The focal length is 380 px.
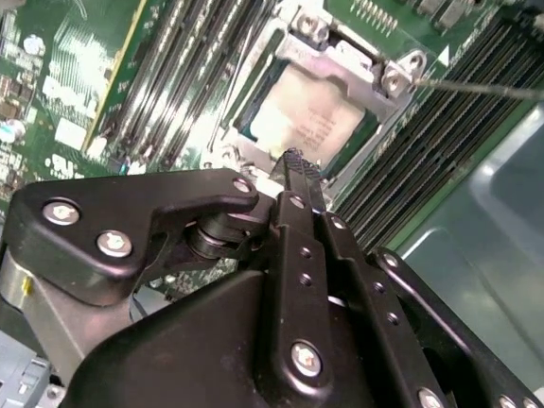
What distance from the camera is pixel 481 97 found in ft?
0.575

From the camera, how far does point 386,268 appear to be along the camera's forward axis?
11.5cm

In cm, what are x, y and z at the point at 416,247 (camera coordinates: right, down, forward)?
(8.1, 2.5, 21.0)

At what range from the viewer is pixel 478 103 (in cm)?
17.7

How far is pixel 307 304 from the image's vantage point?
75 millimetres

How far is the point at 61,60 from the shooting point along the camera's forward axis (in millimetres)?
166

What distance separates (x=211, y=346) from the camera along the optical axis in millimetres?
64

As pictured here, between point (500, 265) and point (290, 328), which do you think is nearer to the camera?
point (290, 328)

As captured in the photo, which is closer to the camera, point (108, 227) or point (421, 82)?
point (108, 227)

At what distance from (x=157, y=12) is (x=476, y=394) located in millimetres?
162

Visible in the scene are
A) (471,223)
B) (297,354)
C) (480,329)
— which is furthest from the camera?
(471,223)

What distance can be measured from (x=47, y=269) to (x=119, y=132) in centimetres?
12.4

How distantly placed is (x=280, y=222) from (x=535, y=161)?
13.9cm

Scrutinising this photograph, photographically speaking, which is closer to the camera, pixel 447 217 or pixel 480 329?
pixel 480 329

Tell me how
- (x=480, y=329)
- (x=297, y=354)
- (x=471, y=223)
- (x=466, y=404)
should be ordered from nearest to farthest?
1. (x=297, y=354)
2. (x=466, y=404)
3. (x=480, y=329)
4. (x=471, y=223)

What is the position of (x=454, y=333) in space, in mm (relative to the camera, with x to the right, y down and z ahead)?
(48, 34, 99)

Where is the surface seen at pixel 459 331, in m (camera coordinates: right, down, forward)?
(0.050, 0.034, 0.101)

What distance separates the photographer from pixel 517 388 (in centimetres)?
8.8

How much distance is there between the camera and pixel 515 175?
179mm

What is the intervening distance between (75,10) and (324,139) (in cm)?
12.2

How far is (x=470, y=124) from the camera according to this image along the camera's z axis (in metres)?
0.181

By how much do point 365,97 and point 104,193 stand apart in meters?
0.125

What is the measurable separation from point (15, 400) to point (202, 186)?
196 millimetres
